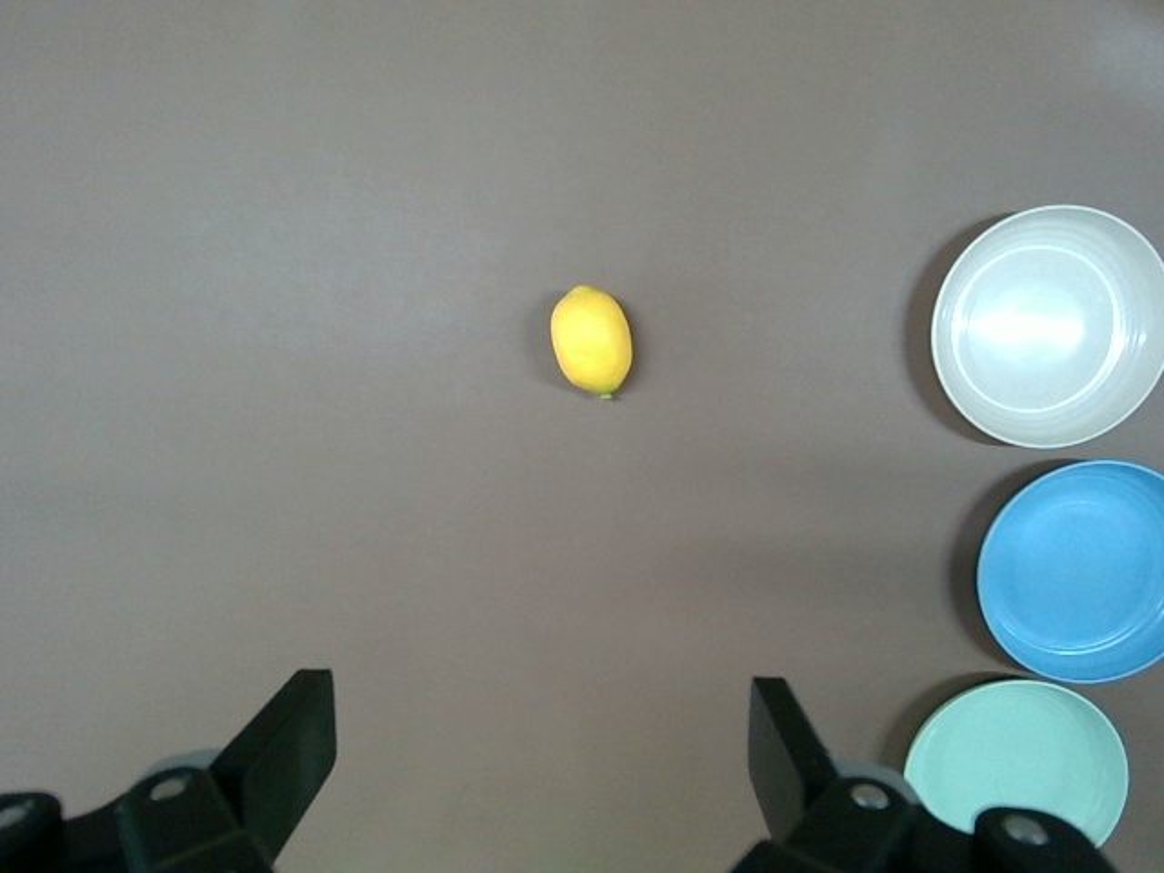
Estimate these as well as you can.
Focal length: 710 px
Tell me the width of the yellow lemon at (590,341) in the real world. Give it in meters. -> Maybe 0.063 m.
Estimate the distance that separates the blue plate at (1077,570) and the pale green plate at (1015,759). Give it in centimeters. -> Roughly 18.4 cm in a straight line.
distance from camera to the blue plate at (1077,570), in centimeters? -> Roughly 61.7 cm.
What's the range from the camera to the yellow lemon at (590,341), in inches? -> Close to 21.5 in.
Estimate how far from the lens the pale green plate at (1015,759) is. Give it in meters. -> 0.642 m, roughly.
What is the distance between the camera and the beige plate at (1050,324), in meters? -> Depth: 0.588 m.
